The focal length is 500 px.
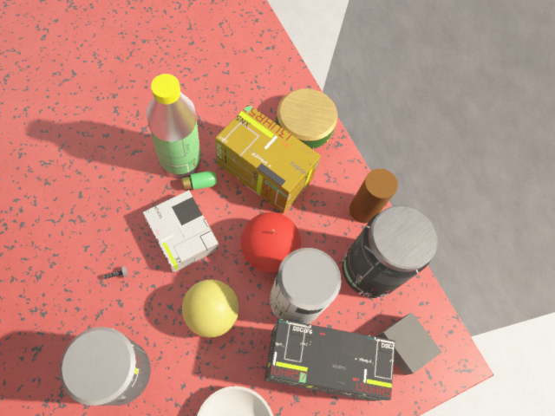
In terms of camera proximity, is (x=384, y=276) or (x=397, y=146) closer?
(x=384, y=276)

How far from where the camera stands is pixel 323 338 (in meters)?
0.531

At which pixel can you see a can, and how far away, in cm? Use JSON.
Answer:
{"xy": [104, 367], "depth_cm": 47.6}

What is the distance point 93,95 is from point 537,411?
1.520 m

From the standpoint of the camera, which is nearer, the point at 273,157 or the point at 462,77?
the point at 273,157

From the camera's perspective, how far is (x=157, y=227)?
24.32 inches

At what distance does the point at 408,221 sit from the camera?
1.744ft

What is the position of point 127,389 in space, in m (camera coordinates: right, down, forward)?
(-0.147, 0.178, 0.480)

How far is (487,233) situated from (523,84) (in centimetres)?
37.3

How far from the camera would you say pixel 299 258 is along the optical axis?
52.2cm

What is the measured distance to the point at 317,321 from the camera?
62.1cm

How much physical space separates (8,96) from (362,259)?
0.550 meters

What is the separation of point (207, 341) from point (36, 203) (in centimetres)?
29.3

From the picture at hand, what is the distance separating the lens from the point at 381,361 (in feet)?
1.732

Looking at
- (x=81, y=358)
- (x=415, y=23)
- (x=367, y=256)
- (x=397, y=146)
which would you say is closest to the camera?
(x=81, y=358)

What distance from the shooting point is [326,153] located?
711 mm

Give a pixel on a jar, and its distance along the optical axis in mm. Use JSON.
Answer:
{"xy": [389, 251], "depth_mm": 517}

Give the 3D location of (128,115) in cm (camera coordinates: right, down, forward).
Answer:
(-21.4, -13.3, 70.7)

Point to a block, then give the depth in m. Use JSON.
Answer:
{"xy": [410, 344], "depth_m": 0.587}

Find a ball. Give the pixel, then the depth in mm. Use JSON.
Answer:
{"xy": [210, 308], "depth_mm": 550}

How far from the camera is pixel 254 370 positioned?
59.3 cm
